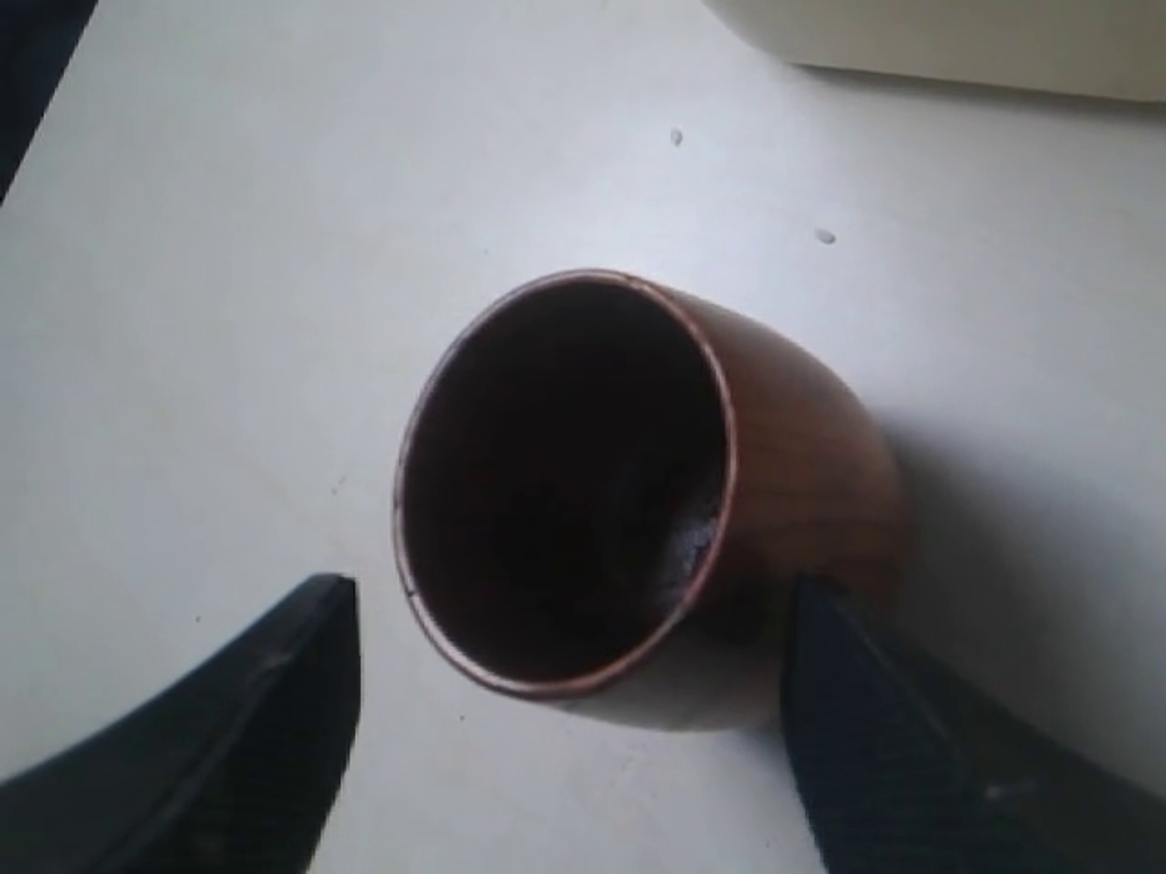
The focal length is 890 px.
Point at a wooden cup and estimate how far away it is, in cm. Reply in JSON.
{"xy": [629, 463], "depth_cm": 19.6}
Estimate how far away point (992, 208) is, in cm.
18.6
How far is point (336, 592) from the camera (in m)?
0.11
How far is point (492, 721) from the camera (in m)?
0.23
